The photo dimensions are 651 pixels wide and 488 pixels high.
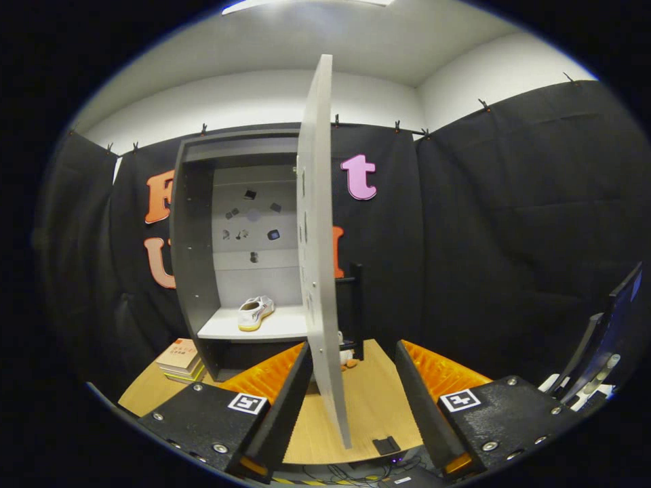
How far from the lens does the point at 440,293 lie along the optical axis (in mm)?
1077

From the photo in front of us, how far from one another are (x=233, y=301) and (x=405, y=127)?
1.415 m

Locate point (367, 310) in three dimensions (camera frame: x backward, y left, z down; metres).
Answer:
(-1.183, -0.228, 0.431)

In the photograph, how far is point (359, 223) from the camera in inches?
45.05

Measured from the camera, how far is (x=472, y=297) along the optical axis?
867 millimetres

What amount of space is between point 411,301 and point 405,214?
58.0 centimetres

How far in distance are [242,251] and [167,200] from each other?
0.589m

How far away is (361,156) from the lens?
1.105 m

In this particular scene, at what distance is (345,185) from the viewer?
111.6cm

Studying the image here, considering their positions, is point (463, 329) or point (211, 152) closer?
point (211, 152)

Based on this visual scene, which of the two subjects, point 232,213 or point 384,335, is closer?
point 232,213

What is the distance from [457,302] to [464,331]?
0.186 metres

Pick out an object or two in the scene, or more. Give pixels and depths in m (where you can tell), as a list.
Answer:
- shoe cabinet (194, 257): 0.619 m
- light wooden desk (376, 400): 0.544 m
- small black box (386, 445)
- cabinet door (323, 271)
- dark monitor (607, 325)

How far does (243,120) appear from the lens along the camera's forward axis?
1.011 meters

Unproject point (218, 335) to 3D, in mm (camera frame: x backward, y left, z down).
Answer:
(-531, 316, 291)

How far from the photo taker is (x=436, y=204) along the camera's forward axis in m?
1.083

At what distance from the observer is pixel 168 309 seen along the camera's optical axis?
921 millimetres

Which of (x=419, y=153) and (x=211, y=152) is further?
(x=419, y=153)
